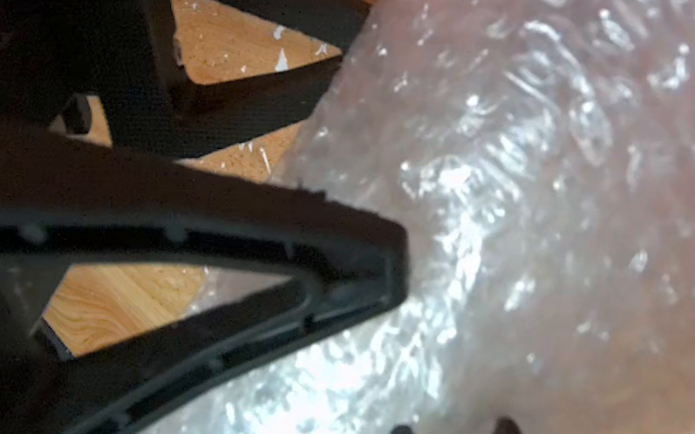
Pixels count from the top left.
Length of the straight line joining point (x=277, y=302) and point (x=48, y=429) in meters? Number only. -> 0.038
Length of the straight line joining point (x=106, y=428) and point (x=189, y=254) in meters? Number only. -> 0.033
Length of the straight line joining point (x=291, y=297) and point (x=87, y=255) in meters? Number only. -> 0.028
Find the depth of point (x=189, y=254). Measure in meters. Number only. -> 0.091
Distance of point (x=291, y=297) from the lens in meters? Number only. -> 0.097
